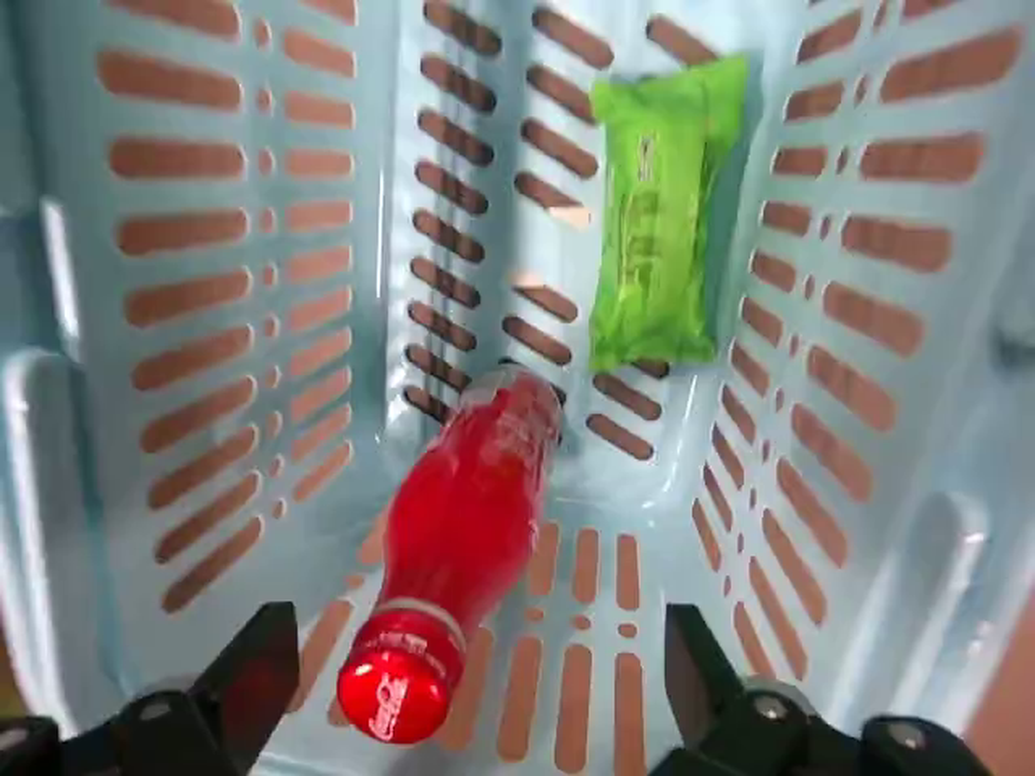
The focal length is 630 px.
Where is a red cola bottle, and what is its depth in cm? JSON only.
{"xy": [464, 532], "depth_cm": 17.4}
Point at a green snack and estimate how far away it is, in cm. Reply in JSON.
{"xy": [662, 209], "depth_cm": 24.3}
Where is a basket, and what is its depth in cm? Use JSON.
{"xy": [194, 243], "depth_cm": 18.4}
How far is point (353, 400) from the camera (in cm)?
30.6
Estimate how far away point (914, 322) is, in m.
0.143
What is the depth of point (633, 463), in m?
0.318
